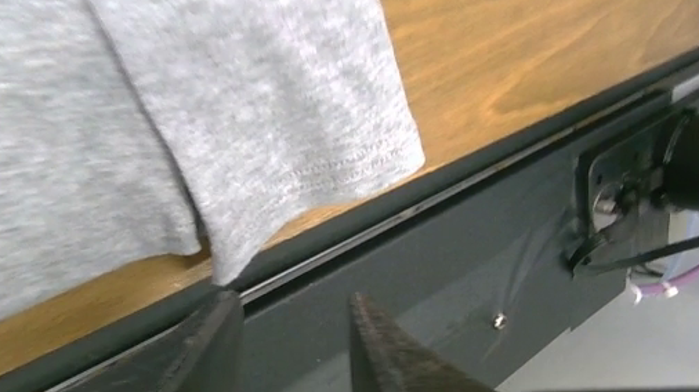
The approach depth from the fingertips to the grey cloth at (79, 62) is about 55 millimetres.
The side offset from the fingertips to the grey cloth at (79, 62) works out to 61 millimetres to the left.
